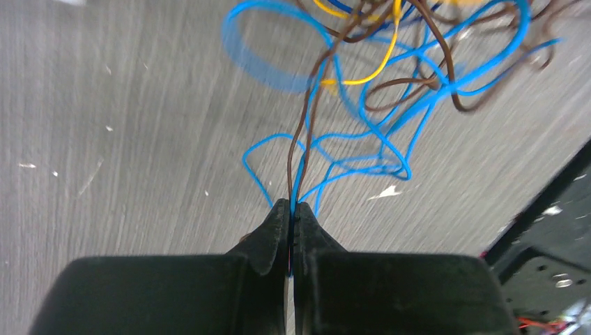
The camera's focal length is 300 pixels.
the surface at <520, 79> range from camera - 177 millimetres.
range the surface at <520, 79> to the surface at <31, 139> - 305 millimetres.
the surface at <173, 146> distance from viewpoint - 194 millimetres.
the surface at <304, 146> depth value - 195 millimetres.
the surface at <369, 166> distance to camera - 202 millimetres.
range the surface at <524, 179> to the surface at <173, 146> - 240 millimetres.
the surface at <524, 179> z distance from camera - 208 millimetres.
